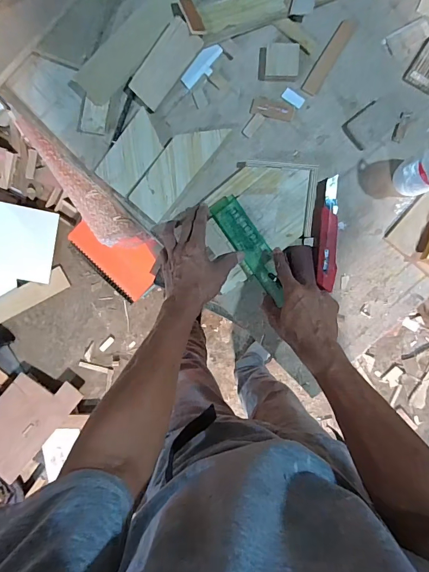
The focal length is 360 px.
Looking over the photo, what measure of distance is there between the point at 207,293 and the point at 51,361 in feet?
3.737

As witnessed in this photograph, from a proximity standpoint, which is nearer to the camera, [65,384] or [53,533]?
[53,533]

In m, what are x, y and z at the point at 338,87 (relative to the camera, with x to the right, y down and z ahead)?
(0.201, -0.322, 0.590)

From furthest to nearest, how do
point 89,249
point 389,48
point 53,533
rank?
point 89,249 → point 389,48 → point 53,533

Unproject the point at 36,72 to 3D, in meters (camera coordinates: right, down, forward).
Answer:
(-0.297, -0.356, 0.608)

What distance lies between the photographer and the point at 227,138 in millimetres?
592

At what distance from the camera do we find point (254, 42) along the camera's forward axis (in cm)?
59.1

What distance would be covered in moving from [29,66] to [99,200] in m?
0.240

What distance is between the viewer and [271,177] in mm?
585

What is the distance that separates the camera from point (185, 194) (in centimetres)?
60.8

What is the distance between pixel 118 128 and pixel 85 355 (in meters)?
1.017

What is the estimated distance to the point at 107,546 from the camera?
0.262 meters

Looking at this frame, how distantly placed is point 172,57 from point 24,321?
3.893 ft

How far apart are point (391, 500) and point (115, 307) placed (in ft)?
3.826

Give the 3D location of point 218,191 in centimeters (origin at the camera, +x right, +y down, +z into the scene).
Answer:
(0.6, -15.5, 59.6)

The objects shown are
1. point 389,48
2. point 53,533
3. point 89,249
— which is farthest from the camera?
point 89,249

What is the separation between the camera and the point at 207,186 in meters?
0.615

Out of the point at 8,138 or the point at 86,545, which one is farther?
the point at 8,138

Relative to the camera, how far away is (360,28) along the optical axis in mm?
582

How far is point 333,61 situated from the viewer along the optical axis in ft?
1.928

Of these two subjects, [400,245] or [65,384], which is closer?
[400,245]

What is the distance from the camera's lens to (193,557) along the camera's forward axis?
0.252m

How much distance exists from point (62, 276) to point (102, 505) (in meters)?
1.229
